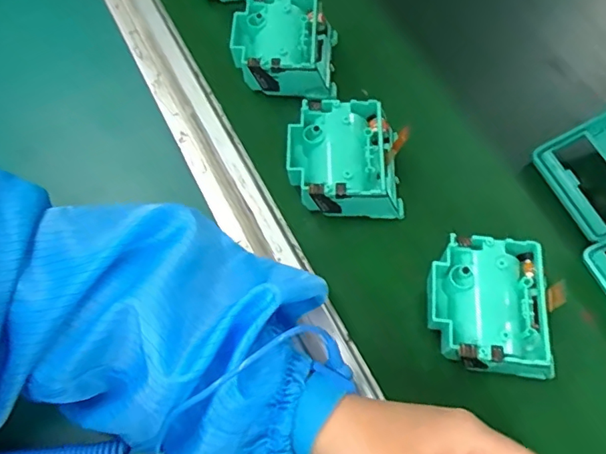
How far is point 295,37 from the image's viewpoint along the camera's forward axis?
39.1 cm

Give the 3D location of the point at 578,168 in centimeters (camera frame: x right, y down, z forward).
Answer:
(20.7, -4.4, 39.0)

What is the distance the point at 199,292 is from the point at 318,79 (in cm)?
20.1

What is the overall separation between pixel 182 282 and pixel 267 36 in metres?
0.226

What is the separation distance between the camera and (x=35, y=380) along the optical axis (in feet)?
0.863

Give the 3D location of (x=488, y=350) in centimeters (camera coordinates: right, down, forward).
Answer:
(10.3, 6.8, 28.8)

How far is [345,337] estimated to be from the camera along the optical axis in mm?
331

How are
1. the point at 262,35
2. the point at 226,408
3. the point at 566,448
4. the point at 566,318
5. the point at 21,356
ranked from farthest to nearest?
1. the point at 262,35
2. the point at 566,318
3. the point at 566,448
4. the point at 21,356
5. the point at 226,408

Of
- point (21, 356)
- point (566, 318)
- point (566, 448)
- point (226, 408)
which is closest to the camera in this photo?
point (226, 408)

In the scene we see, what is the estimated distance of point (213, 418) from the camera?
23.8cm

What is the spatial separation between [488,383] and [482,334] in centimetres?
3.9

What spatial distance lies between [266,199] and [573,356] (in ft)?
0.730

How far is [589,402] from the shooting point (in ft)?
1.013

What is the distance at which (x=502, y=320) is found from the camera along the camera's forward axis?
0.296 meters

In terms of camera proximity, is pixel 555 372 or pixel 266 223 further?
pixel 266 223

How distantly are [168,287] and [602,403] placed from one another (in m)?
0.261

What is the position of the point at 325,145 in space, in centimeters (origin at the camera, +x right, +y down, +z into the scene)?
(1.5, -5.5, 35.2)

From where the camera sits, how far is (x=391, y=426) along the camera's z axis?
0.815ft

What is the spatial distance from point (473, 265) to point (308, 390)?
0.126m

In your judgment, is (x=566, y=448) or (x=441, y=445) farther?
(x=566, y=448)

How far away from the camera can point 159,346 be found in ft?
0.805

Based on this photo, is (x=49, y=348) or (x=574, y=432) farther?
(x=574, y=432)

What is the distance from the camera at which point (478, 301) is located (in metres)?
0.302
